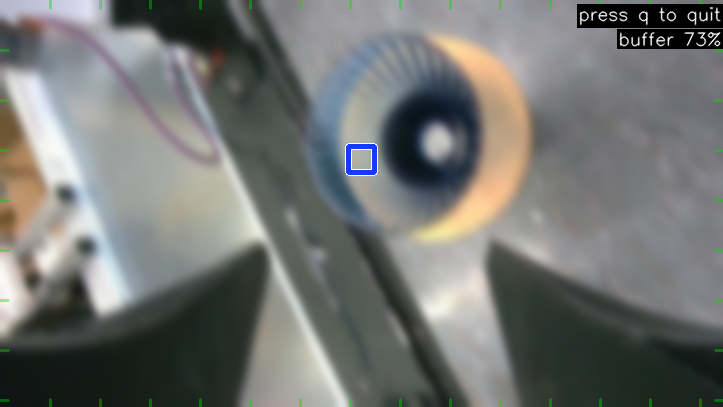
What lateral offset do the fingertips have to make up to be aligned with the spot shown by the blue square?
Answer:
left by 0.9 centimeters
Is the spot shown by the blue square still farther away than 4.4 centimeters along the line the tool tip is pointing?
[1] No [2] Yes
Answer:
2
